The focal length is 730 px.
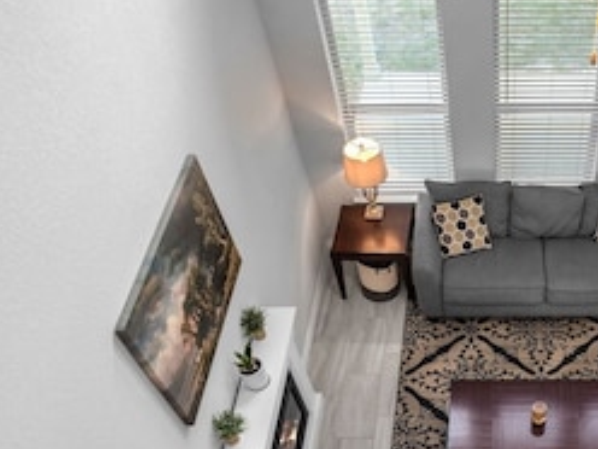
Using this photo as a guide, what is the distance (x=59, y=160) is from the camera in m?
2.77

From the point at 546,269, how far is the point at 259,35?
2539mm

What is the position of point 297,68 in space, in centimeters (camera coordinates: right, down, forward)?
(4, -107, 550)

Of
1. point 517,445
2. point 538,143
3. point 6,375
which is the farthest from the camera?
point 538,143

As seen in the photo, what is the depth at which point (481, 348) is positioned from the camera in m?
5.32

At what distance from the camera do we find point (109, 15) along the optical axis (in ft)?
10.5

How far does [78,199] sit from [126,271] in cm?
40

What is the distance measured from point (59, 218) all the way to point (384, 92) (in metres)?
3.29

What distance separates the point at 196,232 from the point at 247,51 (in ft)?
5.25

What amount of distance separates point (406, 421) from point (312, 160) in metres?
2.22

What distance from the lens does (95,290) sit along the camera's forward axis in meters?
2.89

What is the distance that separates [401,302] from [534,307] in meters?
1.09

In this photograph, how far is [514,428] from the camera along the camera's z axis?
171 inches

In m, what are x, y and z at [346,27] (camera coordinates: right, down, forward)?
(0.36, -1.31, 5.23)

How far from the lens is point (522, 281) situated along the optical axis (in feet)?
17.1

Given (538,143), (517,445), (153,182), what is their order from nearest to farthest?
1. (153,182)
2. (517,445)
3. (538,143)

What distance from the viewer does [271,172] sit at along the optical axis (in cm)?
514

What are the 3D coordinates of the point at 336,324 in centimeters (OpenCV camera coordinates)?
(31, 79, 582)

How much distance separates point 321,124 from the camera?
5.79 m

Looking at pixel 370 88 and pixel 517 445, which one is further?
pixel 370 88

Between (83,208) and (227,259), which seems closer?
(83,208)

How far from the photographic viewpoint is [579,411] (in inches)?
170
